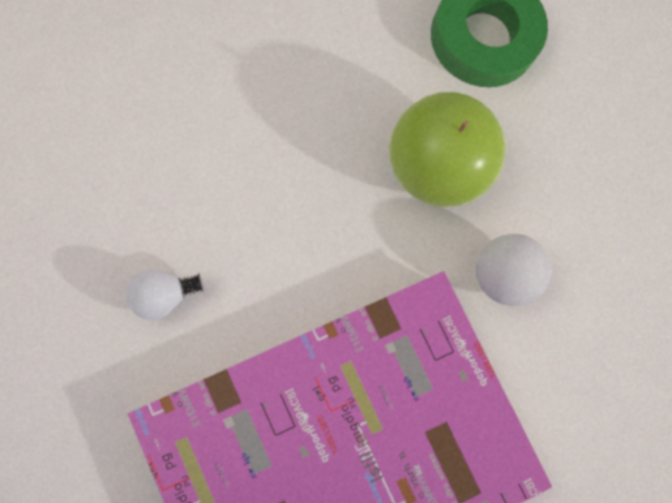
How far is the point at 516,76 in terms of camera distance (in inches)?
19.41

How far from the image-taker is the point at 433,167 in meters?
0.428

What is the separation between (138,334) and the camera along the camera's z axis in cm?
44.0

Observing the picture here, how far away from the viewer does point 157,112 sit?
0.471 m

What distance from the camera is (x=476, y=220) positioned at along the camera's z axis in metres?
0.478

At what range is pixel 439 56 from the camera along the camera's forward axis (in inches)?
19.54

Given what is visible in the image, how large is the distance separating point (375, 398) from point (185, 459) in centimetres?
10.2

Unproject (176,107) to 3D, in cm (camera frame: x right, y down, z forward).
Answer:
(-9.2, -8.4, 47.3)

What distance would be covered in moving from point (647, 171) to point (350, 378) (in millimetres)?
223

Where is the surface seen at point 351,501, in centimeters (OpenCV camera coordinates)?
(0.8, 12.7, 41.5)

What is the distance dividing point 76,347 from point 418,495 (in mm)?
196

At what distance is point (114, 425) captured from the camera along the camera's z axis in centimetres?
42.7

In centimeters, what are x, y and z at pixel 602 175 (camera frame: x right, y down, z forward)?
(15.8, -4.5, 49.4)

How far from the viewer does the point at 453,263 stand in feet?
1.544

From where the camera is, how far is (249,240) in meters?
0.460
